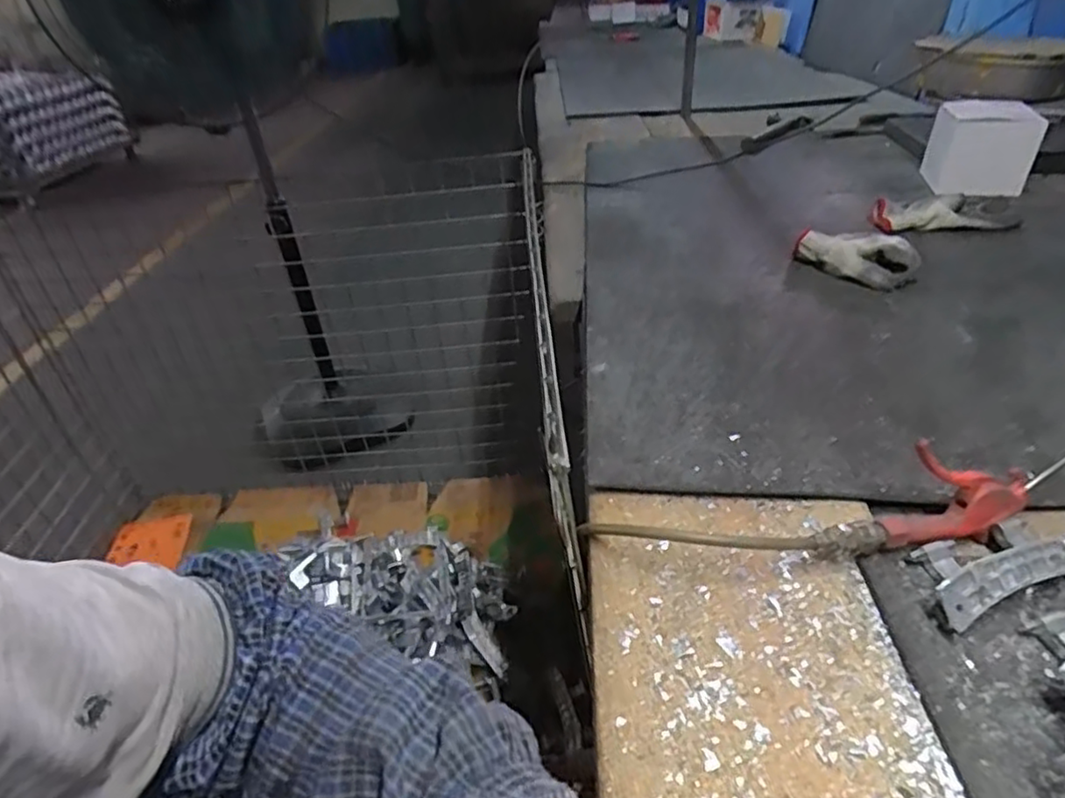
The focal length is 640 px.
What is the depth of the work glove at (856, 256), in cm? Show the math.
Edge pixels: (793, 247), (919, 267)
Physical span ≈ 17.5 cm
Span in pixels = √((919 - 793)² + (267 - 247)²) = 128 px
Depth = focal length × physical span / span in pixels = 640 × 17.5 / 128 = 87.5 cm
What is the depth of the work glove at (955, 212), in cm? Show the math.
Edge pixels: (871, 222), (1019, 219)
Physical span ≈ 22.7 cm
Span in pixels = √((1019 - 871)² + (222 - 219)²) = 148 px
Depth = focal length × physical span / span in pixels = 640 × 22.7 / 148 = 98.2 cm
